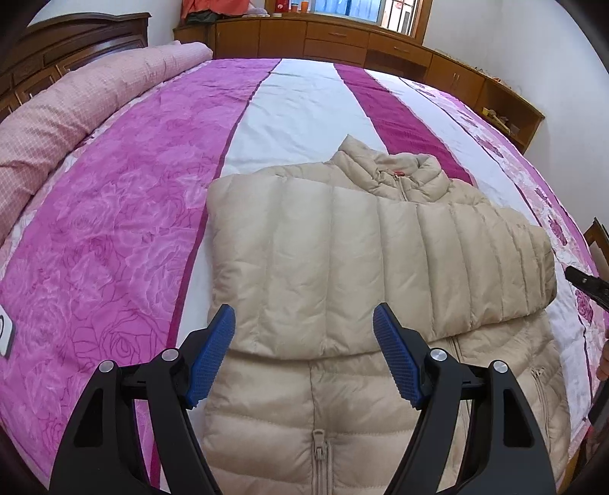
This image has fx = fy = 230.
Input: what depth is the surface at x=123, y=249 at
I need it in millimetres. Reply in plain English.
Output: The depth is 220 mm.
Input: Tell me the distance between the camera and the surface at x=304, y=379. I need it in millimetres. Reply in plain English.
Output: Maybe 151 mm.
Input: Locate a bed with one point.
Output: x=114, y=236
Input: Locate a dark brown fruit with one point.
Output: I'd need a view that shows the dark brown fruit, and this one doesn't.
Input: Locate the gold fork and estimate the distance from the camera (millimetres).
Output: This image doesn't seem to have a gold fork in it.
